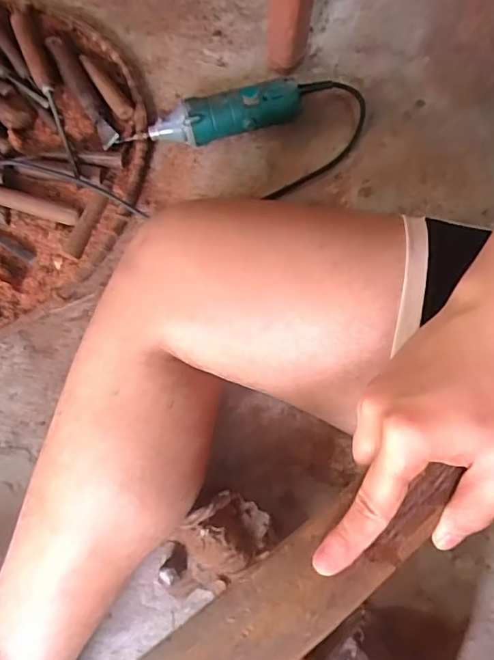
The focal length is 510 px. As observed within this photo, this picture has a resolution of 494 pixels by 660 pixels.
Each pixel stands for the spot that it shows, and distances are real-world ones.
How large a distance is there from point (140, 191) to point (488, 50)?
1.615ft

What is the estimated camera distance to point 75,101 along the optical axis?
0.620 meters

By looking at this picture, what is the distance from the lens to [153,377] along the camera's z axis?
39.6 cm

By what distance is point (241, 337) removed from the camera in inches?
15.32

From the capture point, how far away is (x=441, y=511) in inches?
10.43

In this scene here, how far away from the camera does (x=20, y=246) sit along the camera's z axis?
59.7 centimetres

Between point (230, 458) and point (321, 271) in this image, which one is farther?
point (230, 458)

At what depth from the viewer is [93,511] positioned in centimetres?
38.5

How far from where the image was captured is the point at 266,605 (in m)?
0.267

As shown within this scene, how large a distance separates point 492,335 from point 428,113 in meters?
0.495

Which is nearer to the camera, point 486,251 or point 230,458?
point 486,251

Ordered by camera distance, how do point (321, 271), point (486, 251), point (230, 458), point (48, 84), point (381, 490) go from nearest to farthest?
point (381, 490), point (486, 251), point (321, 271), point (230, 458), point (48, 84)

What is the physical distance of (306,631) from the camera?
25.7cm

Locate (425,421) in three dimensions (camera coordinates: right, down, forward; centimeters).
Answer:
(8.3, 4.2, 23.8)

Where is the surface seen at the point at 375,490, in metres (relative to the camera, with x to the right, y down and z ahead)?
(0.063, 0.078, 0.251)

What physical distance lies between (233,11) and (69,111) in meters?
0.250

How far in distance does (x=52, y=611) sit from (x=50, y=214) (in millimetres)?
406

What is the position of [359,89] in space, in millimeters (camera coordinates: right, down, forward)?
(144, -306, 655)

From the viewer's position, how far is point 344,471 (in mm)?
535

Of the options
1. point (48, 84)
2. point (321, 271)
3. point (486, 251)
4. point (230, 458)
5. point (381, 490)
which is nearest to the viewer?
point (381, 490)

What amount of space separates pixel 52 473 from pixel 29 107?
0.446 meters

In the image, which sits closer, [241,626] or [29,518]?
[241,626]

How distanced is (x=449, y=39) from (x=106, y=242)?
518 mm
